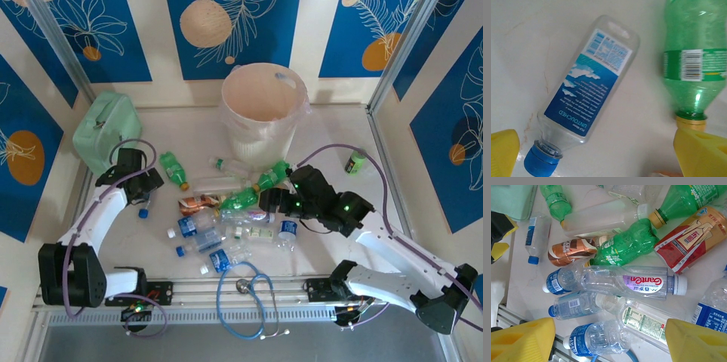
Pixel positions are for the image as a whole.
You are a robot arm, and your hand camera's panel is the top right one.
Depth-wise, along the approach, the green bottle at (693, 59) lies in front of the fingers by eight centimetres.
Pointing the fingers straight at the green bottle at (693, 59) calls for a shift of nine centimetres to the right and two centimetres up.
